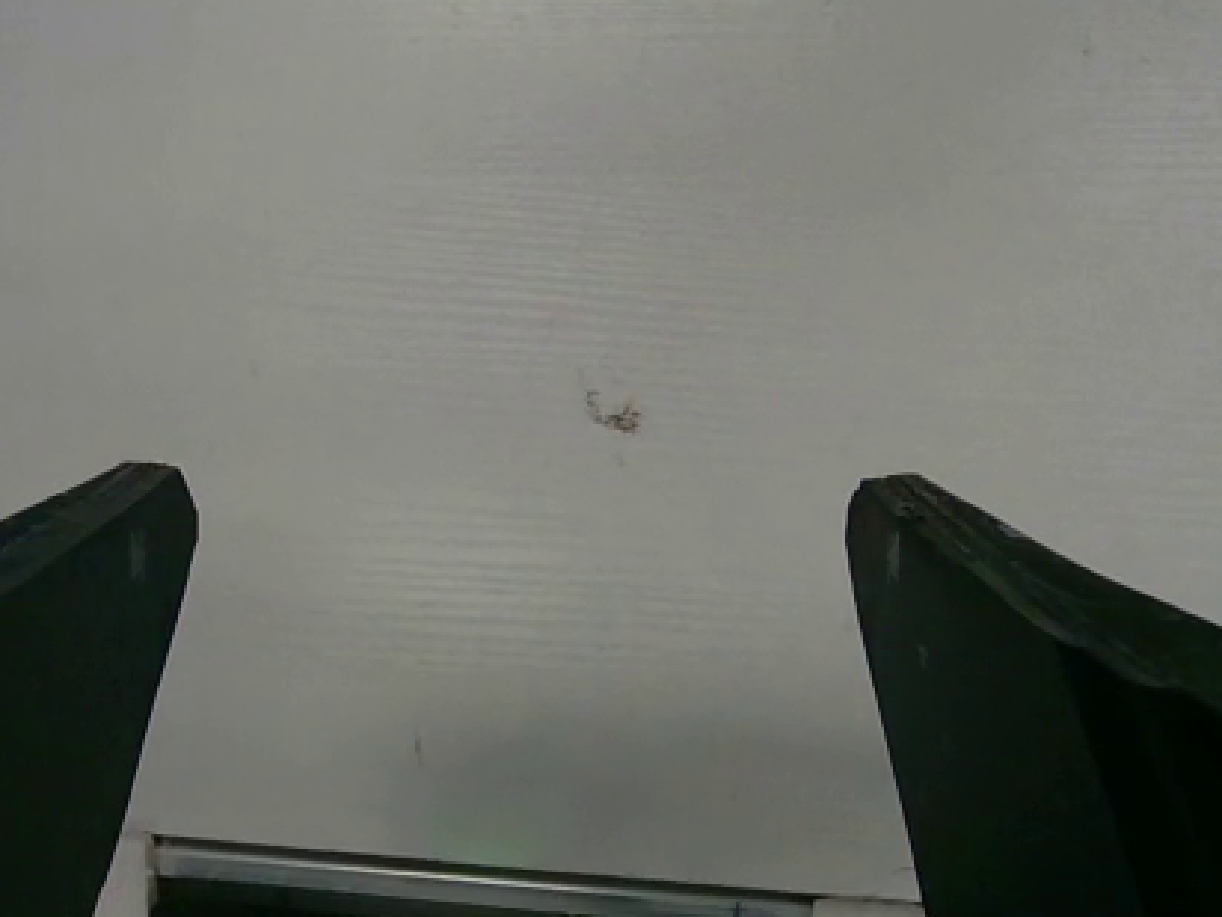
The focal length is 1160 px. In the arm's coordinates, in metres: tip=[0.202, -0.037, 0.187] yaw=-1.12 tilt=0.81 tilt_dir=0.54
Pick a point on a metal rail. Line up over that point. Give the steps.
Metal rail: at (479, 885)
Spot straight below the gripper: (593, 372)
Error right in the picture ≈ -0.033 m
Error up in the picture ≈ -0.155 m
Picture right, in the arm's axes = (cos(yaw), sin(yaw)) = (cos(-1.12), sin(-1.12)) = (0.436, -0.900)
Picture up, in the arm's axes = (-sin(yaw), cos(yaw)) = (0.900, 0.436)
Move = error right × picture right + error up × picture up = -0.033 × (0.436, -0.900) + (-0.155) × (0.900, 0.436) = (-0.154, -0.038) m
Goal = tip + move = (0.202, -0.037) + (-0.154, -0.038) = (0.048, -0.075) m
Distance to move = √((-0.154)² + (-0.038)²) = 0.159 m
Lined up before the move (within 0.02 m)? 0.159 ≥ 0.02, so no
